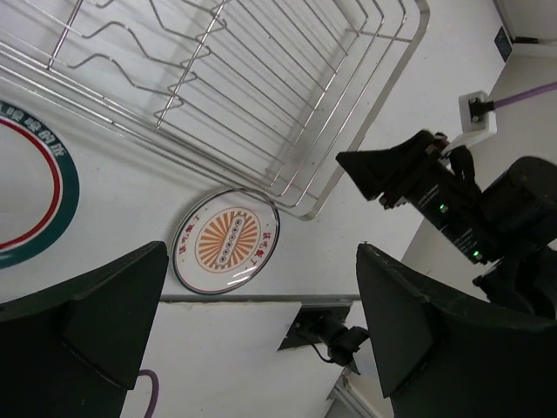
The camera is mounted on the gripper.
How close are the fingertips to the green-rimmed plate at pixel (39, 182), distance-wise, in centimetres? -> 31.0 cm
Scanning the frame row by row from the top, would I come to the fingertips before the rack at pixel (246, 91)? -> No
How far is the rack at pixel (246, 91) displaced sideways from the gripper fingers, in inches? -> Left 1.2 in
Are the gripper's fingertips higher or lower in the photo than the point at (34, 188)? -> Lower
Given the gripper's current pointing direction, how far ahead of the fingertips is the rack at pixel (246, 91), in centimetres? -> 32.3 cm
